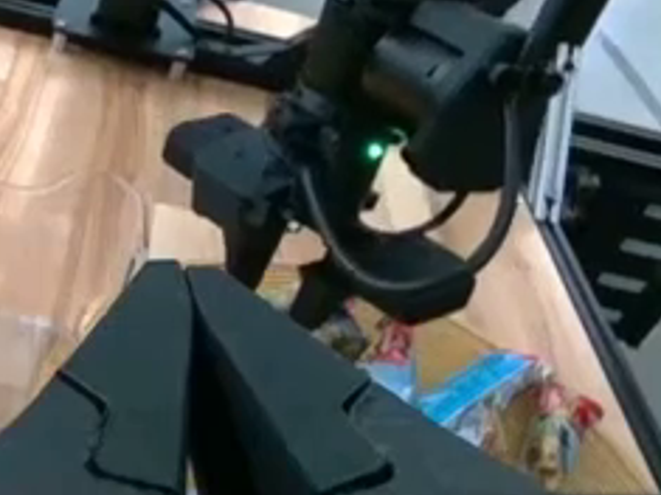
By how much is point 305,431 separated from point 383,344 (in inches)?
20.93

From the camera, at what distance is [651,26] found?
3743 mm

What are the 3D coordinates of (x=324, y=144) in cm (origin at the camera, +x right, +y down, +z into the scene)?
(-0.5, -5.3, 48.0)

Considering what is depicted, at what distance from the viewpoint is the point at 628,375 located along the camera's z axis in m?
0.69

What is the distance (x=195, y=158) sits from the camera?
48.9 centimetres

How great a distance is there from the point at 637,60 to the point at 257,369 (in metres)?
3.65

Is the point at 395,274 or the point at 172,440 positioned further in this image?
the point at 395,274

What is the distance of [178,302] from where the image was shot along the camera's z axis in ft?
0.30

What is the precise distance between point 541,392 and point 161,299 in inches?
20.94

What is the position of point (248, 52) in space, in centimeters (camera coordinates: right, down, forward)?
(-7.6, -18.1, 83.9)

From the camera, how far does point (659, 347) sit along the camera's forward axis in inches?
98.21

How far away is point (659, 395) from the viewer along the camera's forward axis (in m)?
2.33

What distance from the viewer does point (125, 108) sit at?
735 millimetres

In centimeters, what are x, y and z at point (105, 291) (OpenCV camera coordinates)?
(-13.9, 2.8, 55.3)

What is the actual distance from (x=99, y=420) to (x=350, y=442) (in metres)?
0.02

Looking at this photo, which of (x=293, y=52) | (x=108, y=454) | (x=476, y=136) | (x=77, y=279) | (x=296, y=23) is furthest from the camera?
(x=296, y=23)

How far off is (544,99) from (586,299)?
1.117ft

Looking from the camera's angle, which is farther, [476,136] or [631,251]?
[631,251]

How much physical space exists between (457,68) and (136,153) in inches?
13.43

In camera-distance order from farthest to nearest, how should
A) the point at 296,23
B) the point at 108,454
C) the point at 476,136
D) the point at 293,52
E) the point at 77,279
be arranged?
the point at 296,23 > the point at 293,52 > the point at 77,279 > the point at 476,136 > the point at 108,454

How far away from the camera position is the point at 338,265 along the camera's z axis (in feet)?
1.53

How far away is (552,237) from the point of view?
0.81 m

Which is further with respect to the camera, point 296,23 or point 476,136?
point 296,23
